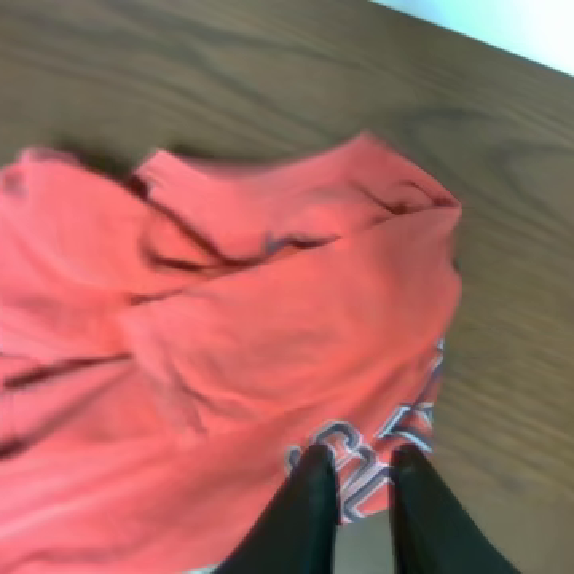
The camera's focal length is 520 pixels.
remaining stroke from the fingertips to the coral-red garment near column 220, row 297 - 24.8 cm
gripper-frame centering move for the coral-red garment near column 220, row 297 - Left 9.9 cm, then down 9.2 cm
